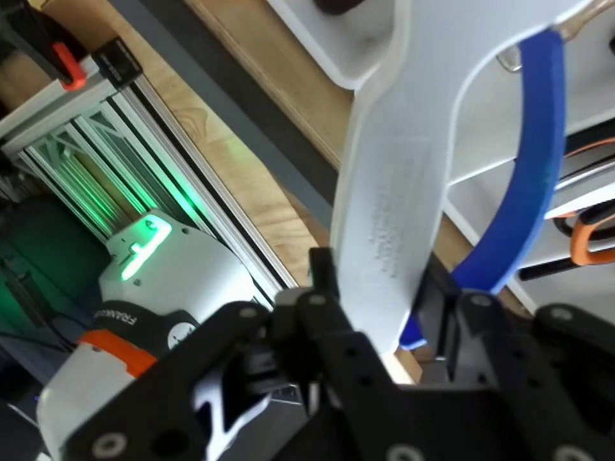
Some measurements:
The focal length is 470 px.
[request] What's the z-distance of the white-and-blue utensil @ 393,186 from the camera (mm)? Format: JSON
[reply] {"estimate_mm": 136}
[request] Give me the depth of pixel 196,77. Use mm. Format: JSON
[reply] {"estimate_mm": 274}
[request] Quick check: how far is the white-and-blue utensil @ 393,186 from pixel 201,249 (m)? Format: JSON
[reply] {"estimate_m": 0.401}
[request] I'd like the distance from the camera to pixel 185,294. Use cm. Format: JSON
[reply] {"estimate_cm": 48.2}
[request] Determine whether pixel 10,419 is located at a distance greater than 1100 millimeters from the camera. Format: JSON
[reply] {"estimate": false}
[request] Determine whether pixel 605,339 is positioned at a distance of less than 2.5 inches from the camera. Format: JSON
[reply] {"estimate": false}
